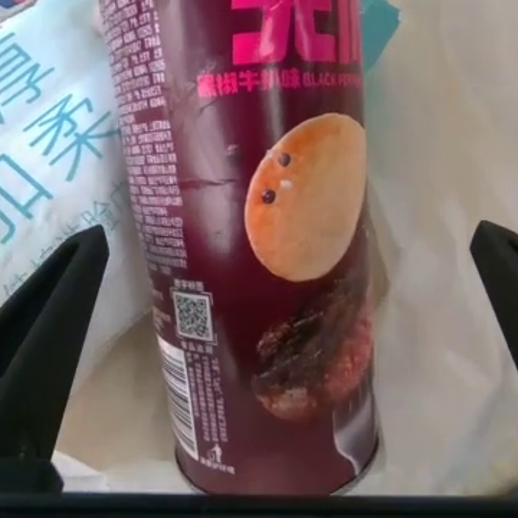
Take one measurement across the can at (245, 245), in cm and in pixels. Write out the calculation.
Physical size ≈ 5.6 cm
Opposite edges: (144, 250), (367, 241)
Size in the image = √((367 - 144)² + (250 - 241)²) = 223 px
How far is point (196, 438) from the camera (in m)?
0.12
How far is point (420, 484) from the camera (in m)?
0.19
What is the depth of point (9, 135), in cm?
13.8
